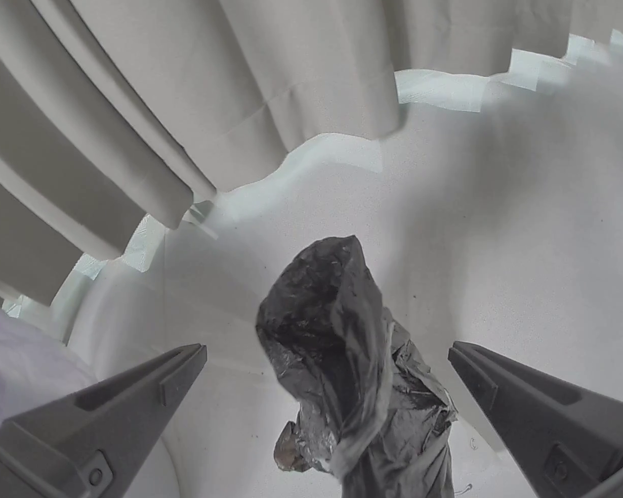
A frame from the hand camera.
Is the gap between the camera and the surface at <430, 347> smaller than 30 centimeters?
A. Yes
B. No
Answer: A. Yes
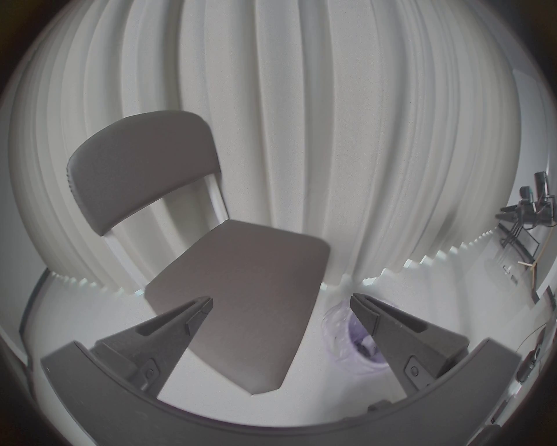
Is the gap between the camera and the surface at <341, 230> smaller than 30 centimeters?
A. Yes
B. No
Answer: B. No
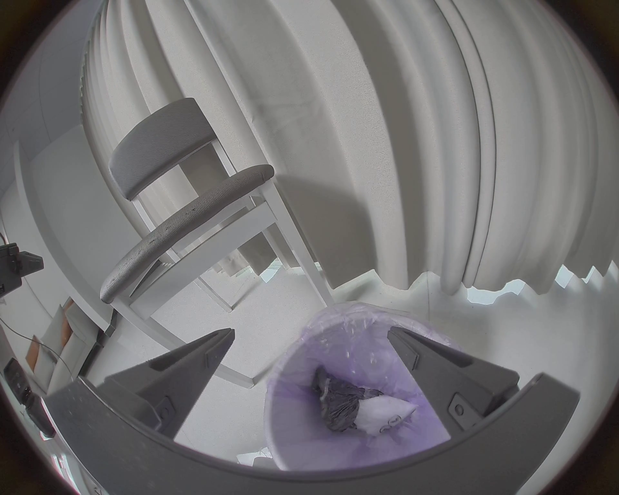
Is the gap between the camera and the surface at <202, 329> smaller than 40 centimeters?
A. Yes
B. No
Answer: B. No
